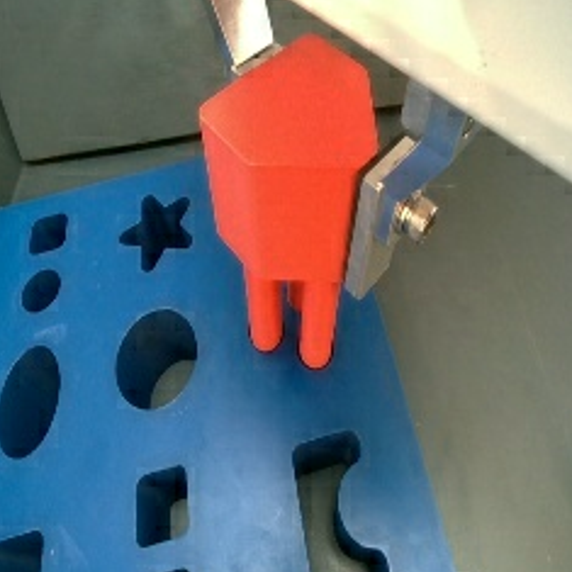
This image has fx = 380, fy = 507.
Between the surface at (x=91, y=132) and the blue board @ (x=81, y=419), the distance is 21.9 cm.
From the camera's viewpoint, the farther of the blue board @ (x=81, y=419) and the surface at (x=91, y=132) is the surface at (x=91, y=132).
From the lens, the surface at (x=35, y=497) is about 17.3 cm away.
In the real scene, the surface at (x=127, y=446) and the surface at (x=156, y=256) are separated by 11.0 cm, point to point.
